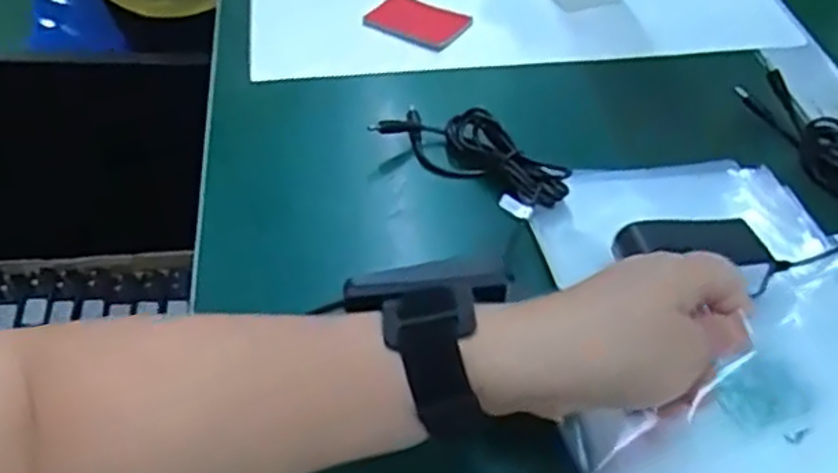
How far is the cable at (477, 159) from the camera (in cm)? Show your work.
Endpoints: (407, 111), (565, 196)
Real span ≈ 11.1 cm
Span in pixels = √((565 - 407)² + (196 - 111)²) = 179 px
Focal length ≈ 800 px
Distance from the camera = focal length × real span / span in pixels = 800 × 11.1 / 179 = 49.6 cm
